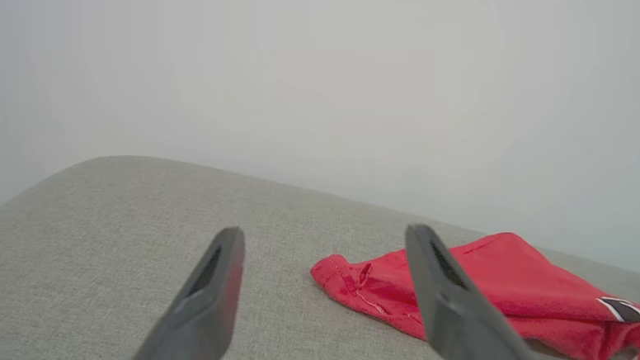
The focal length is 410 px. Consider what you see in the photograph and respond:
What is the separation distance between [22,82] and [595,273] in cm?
77.2

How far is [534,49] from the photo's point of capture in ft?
1.77

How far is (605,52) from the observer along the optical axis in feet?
1.76

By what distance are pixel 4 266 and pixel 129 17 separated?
1.217ft

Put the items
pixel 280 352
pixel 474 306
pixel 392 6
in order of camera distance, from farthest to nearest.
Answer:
pixel 392 6 → pixel 280 352 → pixel 474 306

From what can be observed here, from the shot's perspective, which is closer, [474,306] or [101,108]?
[474,306]

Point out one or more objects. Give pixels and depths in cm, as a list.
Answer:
- garment (502, 288): 31.5 cm

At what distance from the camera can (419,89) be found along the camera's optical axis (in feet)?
1.86

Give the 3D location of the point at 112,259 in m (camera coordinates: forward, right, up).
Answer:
(0.316, -0.160, -0.062)

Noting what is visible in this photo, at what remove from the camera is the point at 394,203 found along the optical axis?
2.134 feet

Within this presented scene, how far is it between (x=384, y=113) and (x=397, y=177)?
107 mm

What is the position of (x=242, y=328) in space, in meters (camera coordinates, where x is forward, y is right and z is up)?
(0.276, -0.052, -0.100)

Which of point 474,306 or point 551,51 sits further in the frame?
point 551,51

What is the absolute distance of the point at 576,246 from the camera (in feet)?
2.21

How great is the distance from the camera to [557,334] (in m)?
0.29

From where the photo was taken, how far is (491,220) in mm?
661

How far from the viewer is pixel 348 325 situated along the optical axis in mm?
293

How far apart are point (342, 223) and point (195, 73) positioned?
31.3 cm
